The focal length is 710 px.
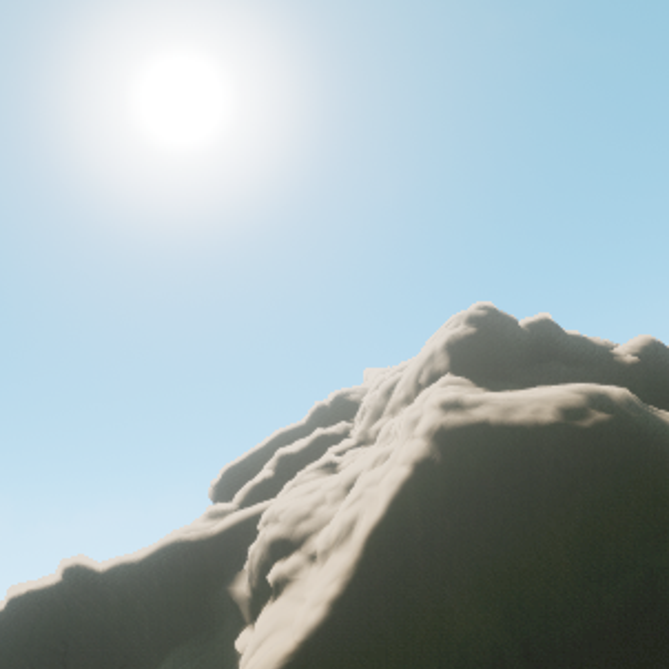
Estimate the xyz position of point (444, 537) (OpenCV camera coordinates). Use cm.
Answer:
(418, 842, 2948)

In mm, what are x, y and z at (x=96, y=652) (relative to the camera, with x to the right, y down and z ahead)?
(-14421, 19404, 40335)

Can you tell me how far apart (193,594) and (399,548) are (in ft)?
51.0

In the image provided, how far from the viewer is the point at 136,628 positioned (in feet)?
134

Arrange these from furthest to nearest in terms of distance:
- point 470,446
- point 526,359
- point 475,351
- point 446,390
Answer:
point 526,359, point 475,351, point 446,390, point 470,446

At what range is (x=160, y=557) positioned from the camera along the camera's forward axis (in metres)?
40.6

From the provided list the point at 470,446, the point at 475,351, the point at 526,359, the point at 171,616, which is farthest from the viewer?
the point at 526,359

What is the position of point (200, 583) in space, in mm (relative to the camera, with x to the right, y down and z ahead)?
(-7732, 14336, 38867)

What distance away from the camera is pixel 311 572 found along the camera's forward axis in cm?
3128

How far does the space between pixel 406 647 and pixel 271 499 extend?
17853mm

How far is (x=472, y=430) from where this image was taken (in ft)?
108

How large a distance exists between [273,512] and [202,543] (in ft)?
18.2

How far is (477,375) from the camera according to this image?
4123 cm

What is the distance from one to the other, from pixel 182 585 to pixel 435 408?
17920 mm

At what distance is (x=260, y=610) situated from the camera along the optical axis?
110 ft

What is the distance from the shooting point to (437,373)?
142 ft

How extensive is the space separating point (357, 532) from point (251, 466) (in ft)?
107

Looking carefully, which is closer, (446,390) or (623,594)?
(623,594)

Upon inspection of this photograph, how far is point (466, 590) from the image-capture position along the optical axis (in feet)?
91.3

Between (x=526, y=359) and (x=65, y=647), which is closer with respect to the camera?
(x=65, y=647)

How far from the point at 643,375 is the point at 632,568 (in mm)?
23367

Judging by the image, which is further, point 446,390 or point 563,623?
point 446,390

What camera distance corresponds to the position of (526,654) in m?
26.3
